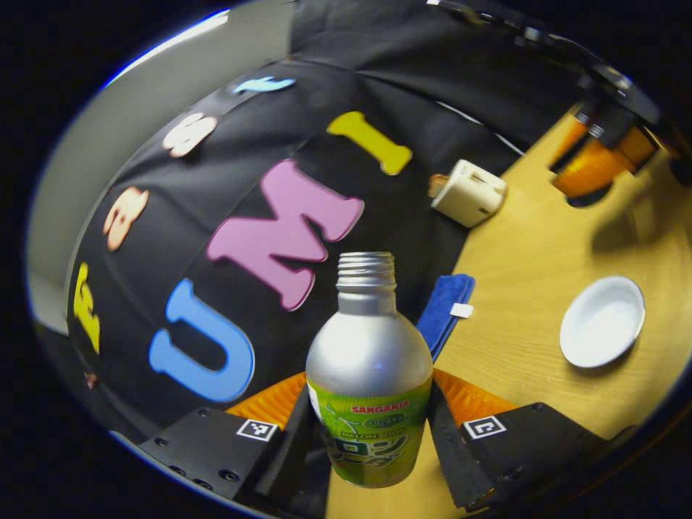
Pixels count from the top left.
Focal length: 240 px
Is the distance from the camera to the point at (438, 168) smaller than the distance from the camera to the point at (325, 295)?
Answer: No.
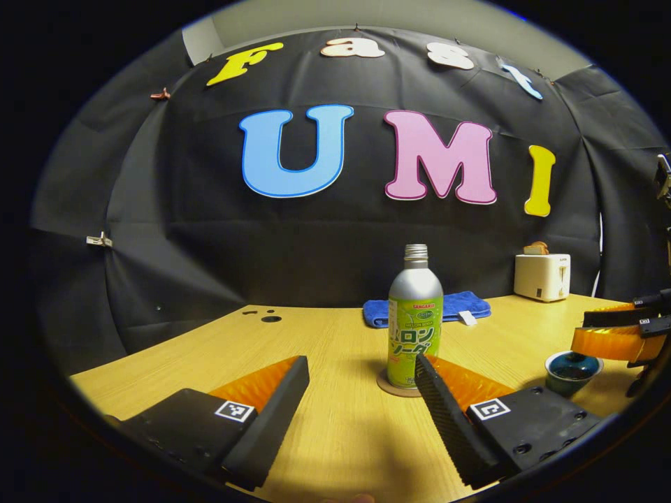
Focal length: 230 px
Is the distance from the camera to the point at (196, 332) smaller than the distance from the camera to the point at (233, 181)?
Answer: Yes.
